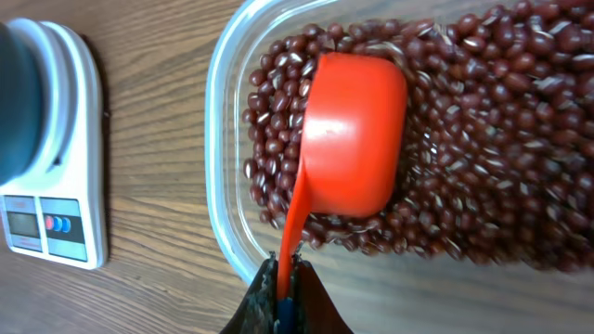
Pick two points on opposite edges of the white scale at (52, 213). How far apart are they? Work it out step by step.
Real size ~ 21.3 cm
Edge pixels: (46, 22), (54, 260)
Size in pixels = sqrt((54 - 46)**2 + (260 - 22)**2) = 238 px
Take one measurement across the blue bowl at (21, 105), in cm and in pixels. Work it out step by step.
Real size ~ 10.4 cm
Edge pixels: (21, 42), (21, 173)
Size in pixels = 173 - 42 = 131 px
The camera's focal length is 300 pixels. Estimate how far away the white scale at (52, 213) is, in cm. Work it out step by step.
Depth = focal length * real size / size in pixels = 300 * 21.3 / 238 = 26.8 cm
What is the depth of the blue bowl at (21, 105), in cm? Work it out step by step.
Depth = focal length * real size / size in pixels = 300 * 10.4 / 131 = 23.8 cm
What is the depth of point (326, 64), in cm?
10.8
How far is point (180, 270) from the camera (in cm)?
22.6
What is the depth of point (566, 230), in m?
0.109
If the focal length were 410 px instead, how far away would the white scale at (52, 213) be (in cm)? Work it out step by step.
Depth = focal length * real size / size in pixels = 410 * 21.3 / 238 = 36.7 cm
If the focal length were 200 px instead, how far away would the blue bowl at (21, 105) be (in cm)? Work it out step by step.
Depth = focal length * real size / size in pixels = 200 * 10.4 / 131 = 15.9 cm
